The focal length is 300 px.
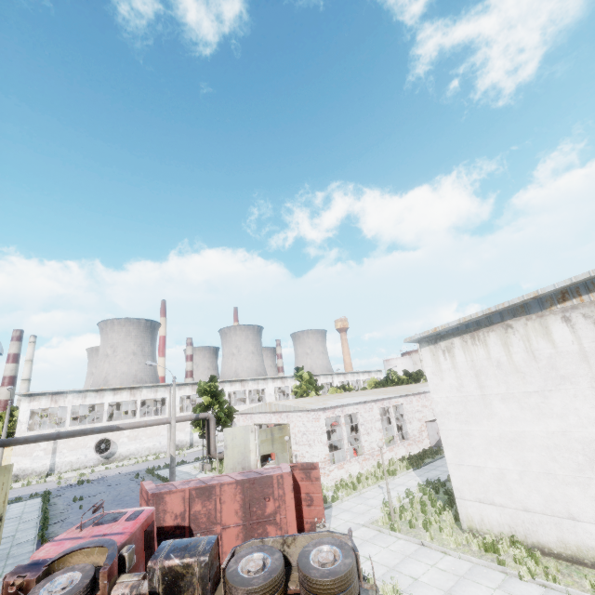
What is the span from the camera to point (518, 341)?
11.4m

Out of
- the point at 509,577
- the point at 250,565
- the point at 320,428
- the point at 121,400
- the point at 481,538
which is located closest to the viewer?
the point at 250,565

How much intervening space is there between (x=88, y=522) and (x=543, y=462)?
2450 centimetres

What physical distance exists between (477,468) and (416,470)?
36.4ft

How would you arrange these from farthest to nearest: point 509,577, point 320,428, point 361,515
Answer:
point 320,428
point 361,515
point 509,577

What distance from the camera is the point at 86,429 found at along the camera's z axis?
24641mm

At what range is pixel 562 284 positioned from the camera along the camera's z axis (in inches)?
396

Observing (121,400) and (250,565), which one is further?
(121,400)

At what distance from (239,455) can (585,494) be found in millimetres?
23698

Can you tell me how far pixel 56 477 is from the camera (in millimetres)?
33594

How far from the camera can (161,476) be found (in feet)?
93.9

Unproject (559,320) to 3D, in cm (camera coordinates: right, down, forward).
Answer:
(923, 80, 1049)

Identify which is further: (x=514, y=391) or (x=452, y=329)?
(x=452, y=329)

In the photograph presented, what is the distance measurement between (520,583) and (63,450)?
47338 mm

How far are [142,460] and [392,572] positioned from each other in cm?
3880

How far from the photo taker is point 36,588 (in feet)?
21.6

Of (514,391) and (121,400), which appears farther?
(121,400)

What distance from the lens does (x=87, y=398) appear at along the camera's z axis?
133 feet

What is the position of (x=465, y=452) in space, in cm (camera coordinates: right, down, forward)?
(700, 646, 1241)

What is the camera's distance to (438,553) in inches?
433

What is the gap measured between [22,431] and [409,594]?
4598 cm

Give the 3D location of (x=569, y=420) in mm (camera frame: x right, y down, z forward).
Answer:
(9148, 4144, 10008)

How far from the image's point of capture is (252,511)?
11.7 meters
